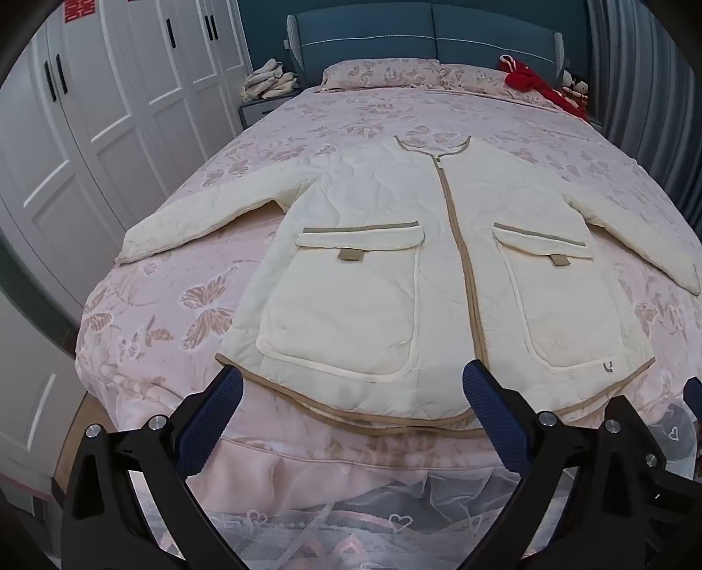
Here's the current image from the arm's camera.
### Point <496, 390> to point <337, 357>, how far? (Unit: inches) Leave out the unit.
6.7

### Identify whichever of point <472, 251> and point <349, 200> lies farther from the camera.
point <349, 200>

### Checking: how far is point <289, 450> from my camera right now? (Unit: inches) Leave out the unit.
8.1

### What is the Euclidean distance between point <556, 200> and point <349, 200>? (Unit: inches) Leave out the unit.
14.3

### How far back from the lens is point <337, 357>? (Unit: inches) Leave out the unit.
9.2

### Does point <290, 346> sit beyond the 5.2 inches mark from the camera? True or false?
true

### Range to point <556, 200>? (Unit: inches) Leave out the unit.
13.9

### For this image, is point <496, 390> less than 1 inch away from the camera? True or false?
false

